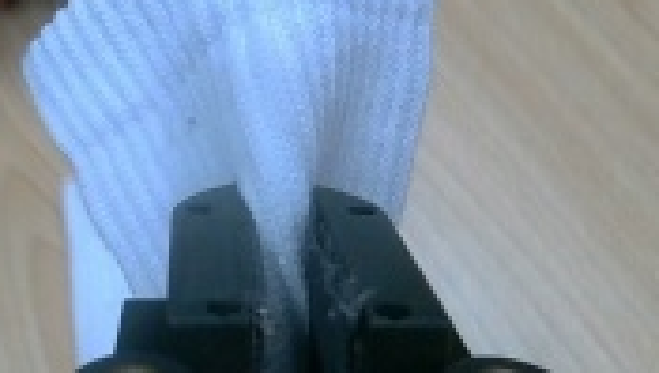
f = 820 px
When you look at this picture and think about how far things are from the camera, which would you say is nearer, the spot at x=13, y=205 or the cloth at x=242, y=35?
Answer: Of the spot at x=13, y=205 and the cloth at x=242, y=35, the lower depth value goes to the cloth at x=242, y=35.
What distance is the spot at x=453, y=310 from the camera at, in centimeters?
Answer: In this image, the depth of the spot at x=453, y=310 is roughly 23.8 centimeters.
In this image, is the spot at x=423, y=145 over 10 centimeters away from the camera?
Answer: yes
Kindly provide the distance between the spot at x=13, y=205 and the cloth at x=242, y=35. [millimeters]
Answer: From the spot at x=13, y=205 to the cloth at x=242, y=35 it is 161 millimeters.
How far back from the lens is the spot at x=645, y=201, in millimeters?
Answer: From where the picture was taken, the spot at x=645, y=201 is about 266 millimeters away.
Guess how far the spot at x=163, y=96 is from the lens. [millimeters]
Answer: The spot at x=163, y=96 has a depth from the camera of 116 millimeters.
